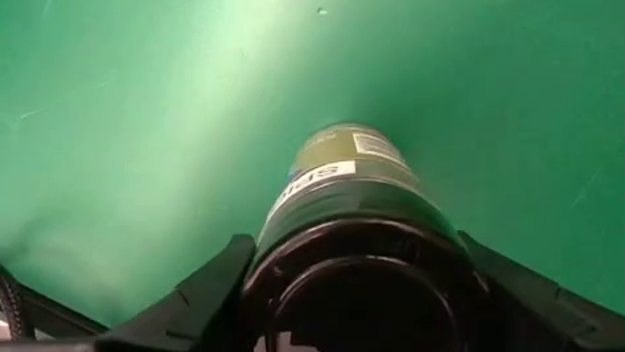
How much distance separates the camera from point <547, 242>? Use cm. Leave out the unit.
18.1
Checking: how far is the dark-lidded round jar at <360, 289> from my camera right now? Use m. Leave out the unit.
0.067
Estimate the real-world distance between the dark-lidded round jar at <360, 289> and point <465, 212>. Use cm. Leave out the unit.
12.5
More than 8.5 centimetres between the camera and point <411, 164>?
Yep
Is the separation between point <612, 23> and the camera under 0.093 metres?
Nope
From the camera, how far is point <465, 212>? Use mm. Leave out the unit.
178
